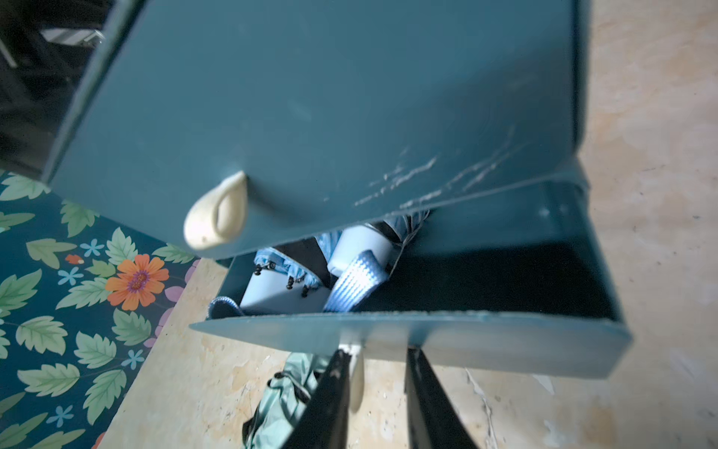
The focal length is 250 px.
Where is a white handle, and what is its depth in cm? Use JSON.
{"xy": [215, 220], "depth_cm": 6.6}
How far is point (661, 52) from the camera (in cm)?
21.8
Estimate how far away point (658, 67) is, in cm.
21.3
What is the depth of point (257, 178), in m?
0.073
